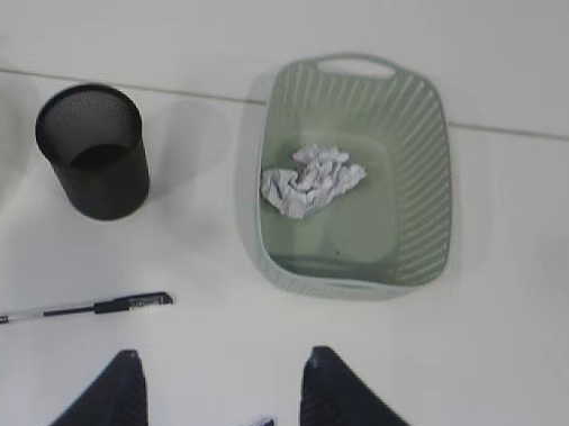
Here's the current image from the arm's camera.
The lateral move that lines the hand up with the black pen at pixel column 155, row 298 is 5 cm to the left.
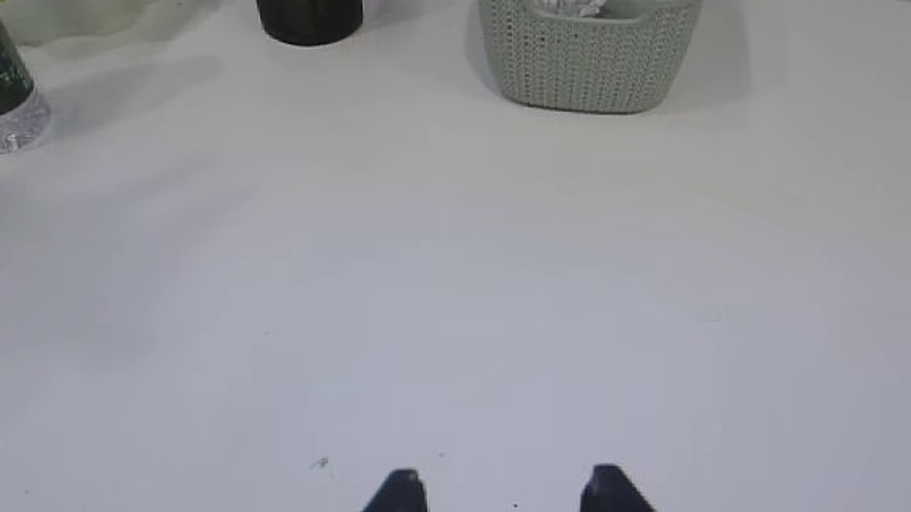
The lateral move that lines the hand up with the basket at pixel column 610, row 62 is 8 cm to the right.
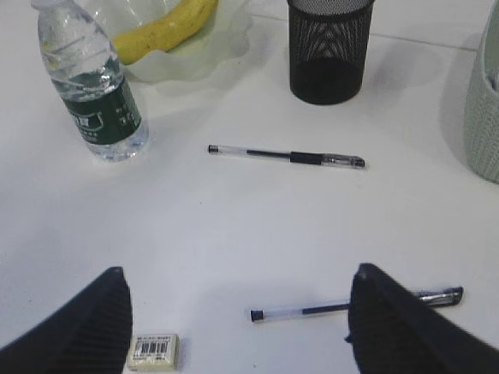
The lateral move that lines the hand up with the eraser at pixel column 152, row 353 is 6 cm to the left.
